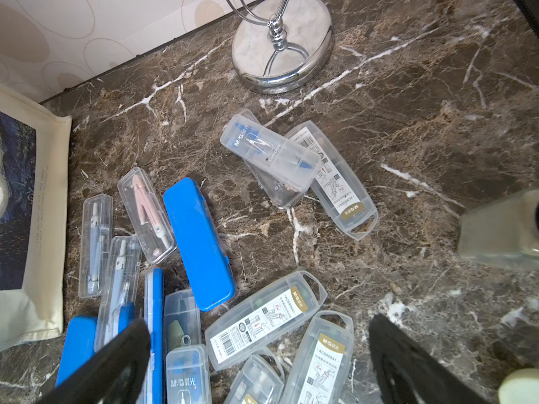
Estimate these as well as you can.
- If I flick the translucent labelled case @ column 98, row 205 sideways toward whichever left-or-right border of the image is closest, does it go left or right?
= left
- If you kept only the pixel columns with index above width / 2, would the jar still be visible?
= yes
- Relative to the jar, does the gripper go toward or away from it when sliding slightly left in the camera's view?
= away from
